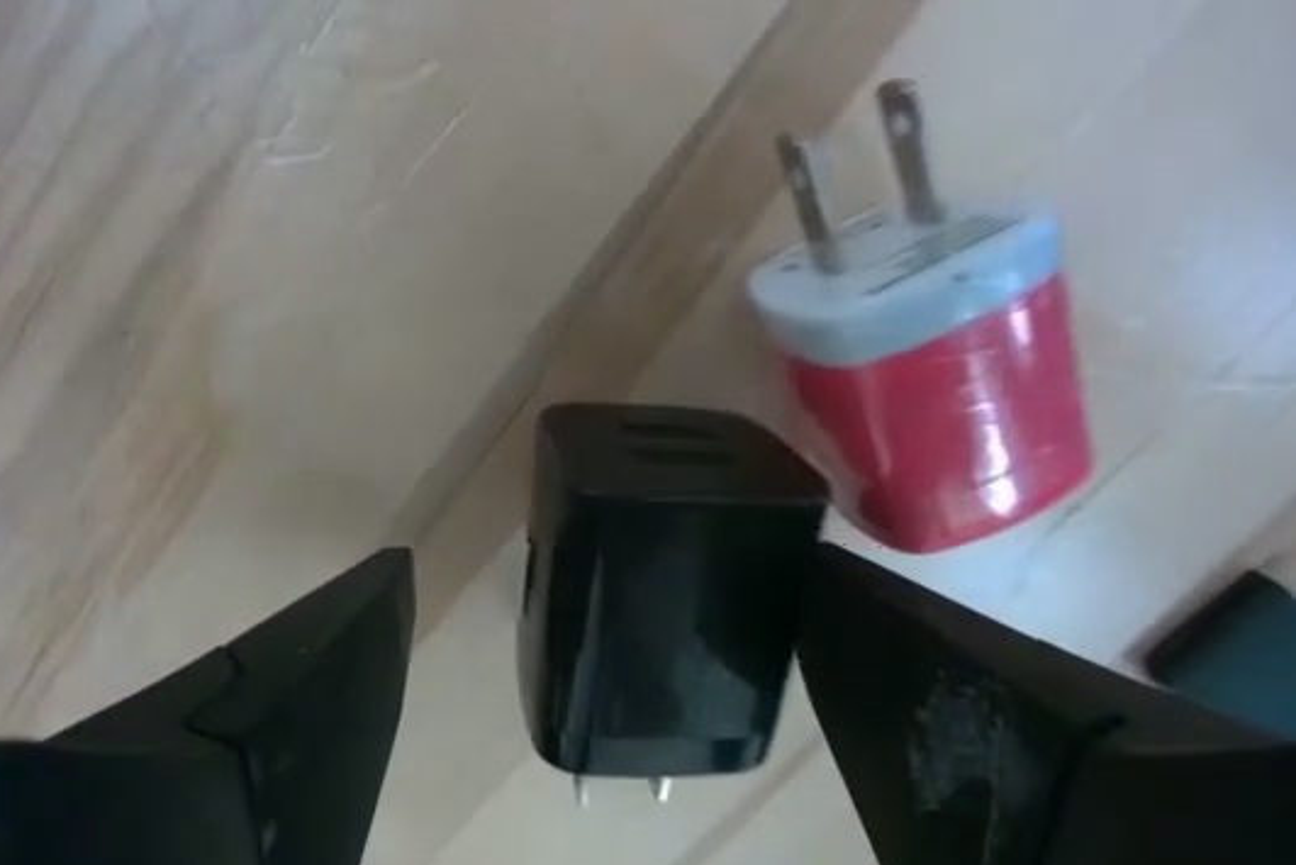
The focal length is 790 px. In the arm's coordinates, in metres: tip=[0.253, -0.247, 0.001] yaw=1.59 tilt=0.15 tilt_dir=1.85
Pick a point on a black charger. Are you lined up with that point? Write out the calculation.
Black charger: at (671, 586)
Where the gripper would land: (610, 584)
Offset right in the picture ≈ 0.003 m
Offset up in the picture ≈ 0.008 m
Picture right, in the arm's axes = (cos(yaw), sin(yaw)) = (cos(1.59), sin(1.59)) = (-0.019, 1.000)
Picture up, in the arm's axes = (-sin(yaw), cos(yaw)) = (-1.000, -0.019)
Move = offset right × picture right + offset up × picture up = 0.003 × (-0.019, 1.000) + 0.008 × (-1.000, -0.019) = (-0.008, 0.003) m
Goal = tip + move = (0.253, -0.247) + (-0.008, 0.003) = (0.245, -0.244) m
Length of the move = √((-0.008)² + 0.003²) = 0.009 m
Lined up (within 0.02 m)? 0.009 < 0.02, so yes
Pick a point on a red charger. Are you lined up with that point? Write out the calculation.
Red charger: at (941, 388)
Where the gripper would land: (610, 584)
Offset right in the picture ≈ 0.034 m
Offset up in the picture ≈ 0.030 m
Picture right, in the arm's axes = (cos(yaw), sin(yaw)) = (cos(1.59), sin(1.59)) = (-0.019, 1.000)
Picture up, in the arm's axes = (-sin(yaw), cos(yaw)) = (-1.000, -0.019)
Move = offset right × picture right + offset up × picture up = 0.034 × (-0.019, 1.000) + 0.030 × (-1.000, -0.019) = (-0.031, 0.033) m
Goal = tip + move = (0.253, -0.247) + (-0.031, 0.033) = (0.222, -0.214) m
Length of the move = √((-0.031)² + 0.033²) = 0.045 m
Lined up (within 0.02 m)? 0.045 ≥ 0.02, so no
